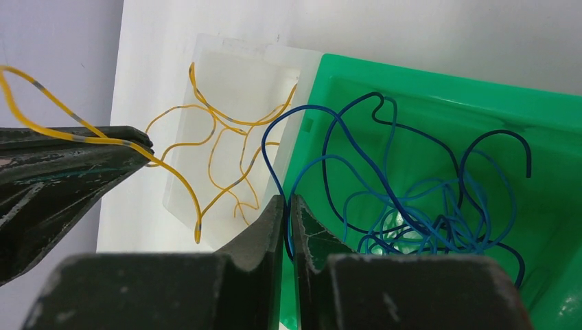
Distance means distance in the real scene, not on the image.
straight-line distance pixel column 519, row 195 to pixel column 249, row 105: 228 mm.
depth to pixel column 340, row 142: 172 mm.
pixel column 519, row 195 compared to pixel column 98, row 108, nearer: Pixel column 519, row 195.
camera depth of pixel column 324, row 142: 160 mm.
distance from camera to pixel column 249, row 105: 296 mm.
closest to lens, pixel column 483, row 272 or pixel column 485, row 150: Pixel column 483, row 272.
